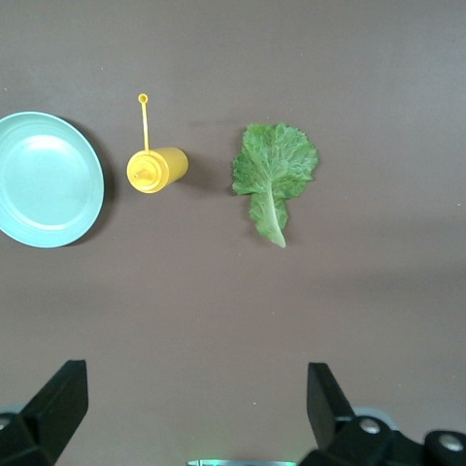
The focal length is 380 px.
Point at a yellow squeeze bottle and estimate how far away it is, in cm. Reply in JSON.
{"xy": [156, 171], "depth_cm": 40.4}
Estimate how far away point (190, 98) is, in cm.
52.8
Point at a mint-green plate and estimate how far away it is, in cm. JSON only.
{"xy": [40, 180], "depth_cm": 56.4}
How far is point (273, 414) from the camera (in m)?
0.640
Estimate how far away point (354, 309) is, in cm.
58.4
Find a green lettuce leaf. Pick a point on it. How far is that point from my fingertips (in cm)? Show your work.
Where the fingertips would meet: pixel (200, 371), depth ≈ 16.4 cm
Green lettuce leaf: pixel (274, 171), depth ≈ 52.3 cm
Forward = object depth − fingertip depth = 52.3 − 16.4 = 35.9 cm
Right of the fingertips ≈ 7.8 cm
Down from the fingertips ≈ -14.8 cm
Straight-line distance = √(forward² + right² + down²) = √(35.9² + 7.8² + (-14.8)²) = 39.6 cm
